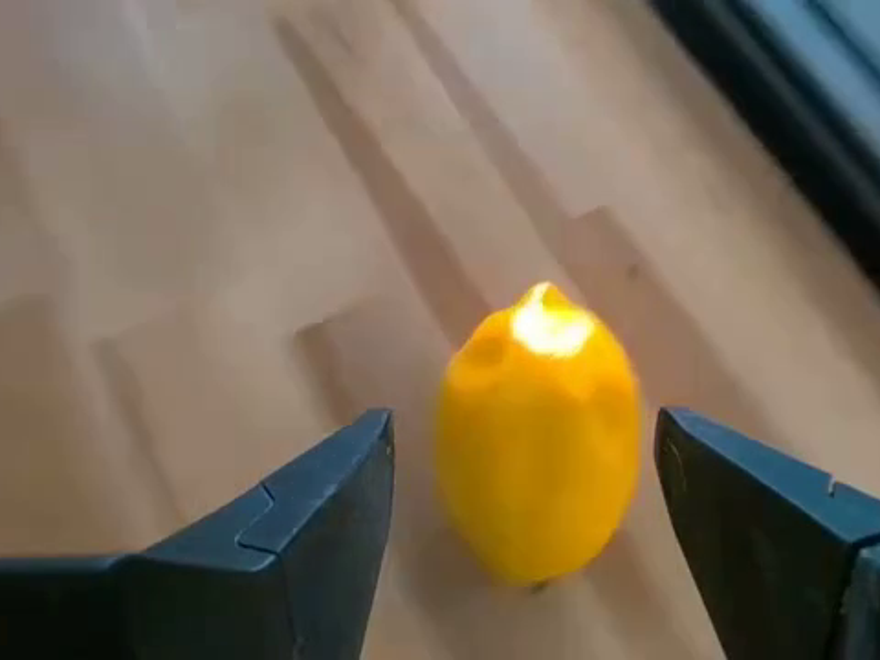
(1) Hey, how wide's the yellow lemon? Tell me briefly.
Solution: Best guess: 4.9 cm.
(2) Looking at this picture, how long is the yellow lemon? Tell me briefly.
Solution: 7.1 cm or so.
